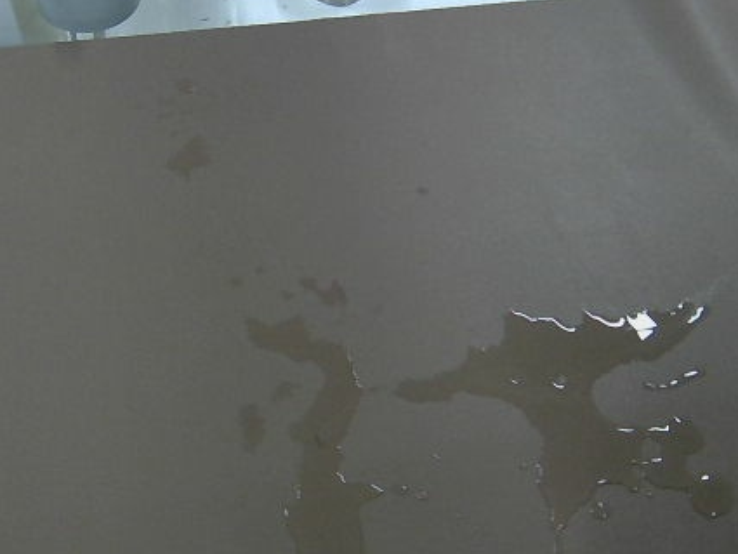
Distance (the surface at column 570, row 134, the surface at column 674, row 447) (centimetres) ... 21.6
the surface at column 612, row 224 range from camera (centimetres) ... 51.6
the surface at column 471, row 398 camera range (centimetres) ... 44.8
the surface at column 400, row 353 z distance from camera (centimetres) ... 45.6
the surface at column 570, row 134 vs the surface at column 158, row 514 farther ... surface at column 570, row 134
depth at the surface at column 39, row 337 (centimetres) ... 43.5
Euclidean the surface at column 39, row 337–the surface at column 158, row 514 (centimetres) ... 12.0
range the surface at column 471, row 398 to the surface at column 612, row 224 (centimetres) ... 15.5
